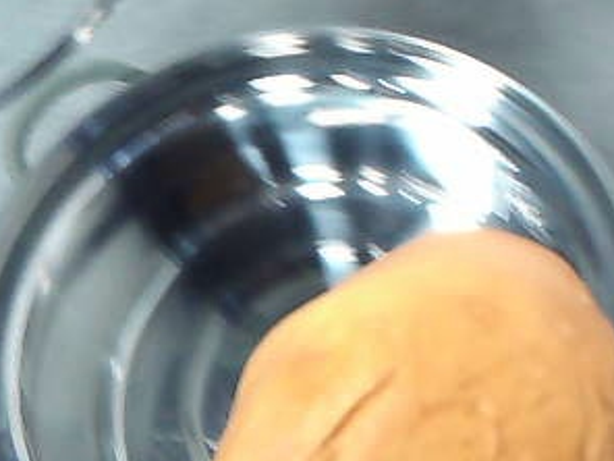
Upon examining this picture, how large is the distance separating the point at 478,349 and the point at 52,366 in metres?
0.30

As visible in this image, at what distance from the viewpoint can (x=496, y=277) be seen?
105 millimetres

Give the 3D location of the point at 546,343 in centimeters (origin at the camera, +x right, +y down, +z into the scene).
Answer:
(2.6, 1.2, 10.0)

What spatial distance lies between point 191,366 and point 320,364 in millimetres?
330

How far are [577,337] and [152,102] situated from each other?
28.3cm

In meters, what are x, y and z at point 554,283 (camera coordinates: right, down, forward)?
(0.029, 0.006, 0.108)

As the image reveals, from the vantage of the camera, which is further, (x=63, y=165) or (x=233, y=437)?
(x=63, y=165)

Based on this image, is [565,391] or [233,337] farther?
[233,337]

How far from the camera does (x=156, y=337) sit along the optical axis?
42.3 cm

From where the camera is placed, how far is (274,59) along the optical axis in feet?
1.18

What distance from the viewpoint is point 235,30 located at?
54.4 cm

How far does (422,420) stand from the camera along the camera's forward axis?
9.5 cm

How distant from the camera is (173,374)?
42.0 centimetres

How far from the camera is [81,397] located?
15.24 inches

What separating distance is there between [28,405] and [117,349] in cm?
7.1

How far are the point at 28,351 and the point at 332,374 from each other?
0.28m

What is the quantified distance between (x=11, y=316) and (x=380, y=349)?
28.1 cm

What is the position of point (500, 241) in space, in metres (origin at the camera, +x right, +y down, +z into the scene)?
(0.023, 0.001, 0.112)

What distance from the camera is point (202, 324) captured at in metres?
0.43

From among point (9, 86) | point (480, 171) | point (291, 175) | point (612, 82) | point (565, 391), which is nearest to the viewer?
point (565, 391)

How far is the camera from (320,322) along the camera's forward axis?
0.344 ft

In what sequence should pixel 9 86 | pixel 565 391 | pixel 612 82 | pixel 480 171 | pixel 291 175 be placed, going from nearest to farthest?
1. pixel 565 391
2. pixel 480 171
3. pixel 291 175
4. pixel 612 82
5. pixel 9 86

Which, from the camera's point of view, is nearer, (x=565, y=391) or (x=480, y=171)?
(x=565, y=391)
